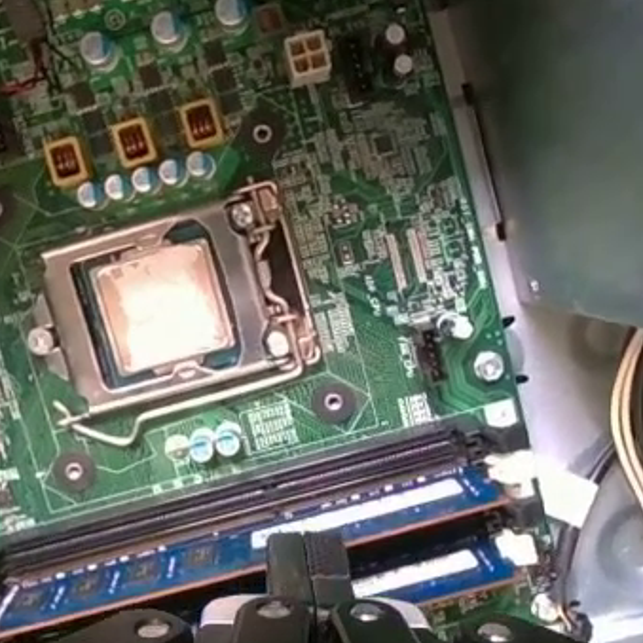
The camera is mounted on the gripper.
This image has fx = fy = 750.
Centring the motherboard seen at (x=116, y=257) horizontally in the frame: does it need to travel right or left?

Right

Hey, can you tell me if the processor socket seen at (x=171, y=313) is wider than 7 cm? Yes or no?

No

